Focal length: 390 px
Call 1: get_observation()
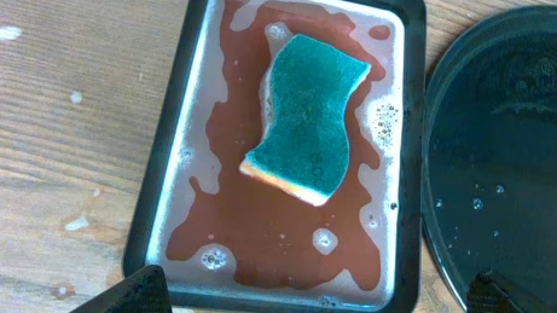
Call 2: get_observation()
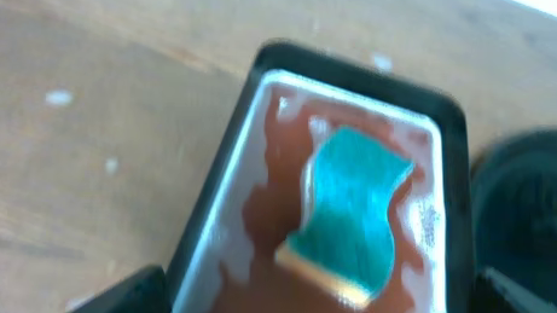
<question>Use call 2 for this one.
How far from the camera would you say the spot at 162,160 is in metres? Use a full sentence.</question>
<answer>Along the camera's viewing axis, the spot at 162,160 is 0.296 meters out.</answer>
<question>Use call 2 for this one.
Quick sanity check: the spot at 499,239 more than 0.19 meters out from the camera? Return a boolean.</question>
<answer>True</answer>
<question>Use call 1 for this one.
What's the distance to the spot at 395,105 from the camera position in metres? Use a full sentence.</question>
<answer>Seen from the camera, the spot at 395,105 lies at a depth of 0.318 meters.</answer>
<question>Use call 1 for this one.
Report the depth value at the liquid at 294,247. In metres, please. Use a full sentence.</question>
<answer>The distance between the lens and the liquid at 294,247 is 0.279 meters.</answer>
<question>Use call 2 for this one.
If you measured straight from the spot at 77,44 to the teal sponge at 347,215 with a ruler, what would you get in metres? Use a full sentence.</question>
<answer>Going straight from the spot at 77,44 to the teal sponge at 347,215 covers 0.266 meters.</answer>
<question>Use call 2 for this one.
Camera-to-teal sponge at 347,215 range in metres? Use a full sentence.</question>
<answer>The teal sponge at 347,215 lies at roughly 0.261 meters from the camera.</answer>
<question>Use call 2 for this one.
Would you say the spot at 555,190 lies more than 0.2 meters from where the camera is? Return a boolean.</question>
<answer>True</answer>
